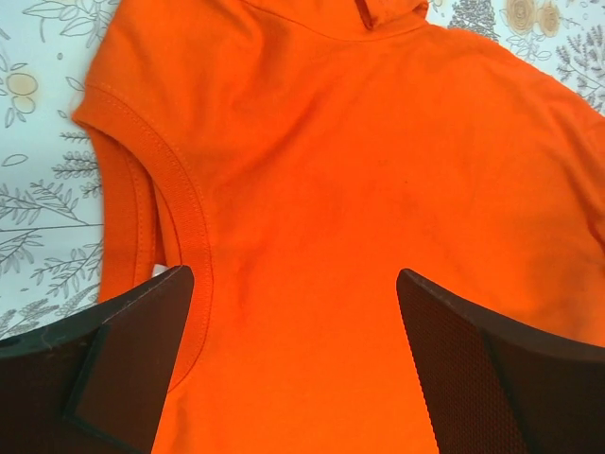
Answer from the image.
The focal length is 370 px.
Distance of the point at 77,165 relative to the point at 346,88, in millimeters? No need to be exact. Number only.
179
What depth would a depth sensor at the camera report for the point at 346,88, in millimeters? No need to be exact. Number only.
262
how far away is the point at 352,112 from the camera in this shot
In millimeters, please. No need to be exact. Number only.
267
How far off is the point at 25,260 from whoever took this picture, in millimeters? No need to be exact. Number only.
198
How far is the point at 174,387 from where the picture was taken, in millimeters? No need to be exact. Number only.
235
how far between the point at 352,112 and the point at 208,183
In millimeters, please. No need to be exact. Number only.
116
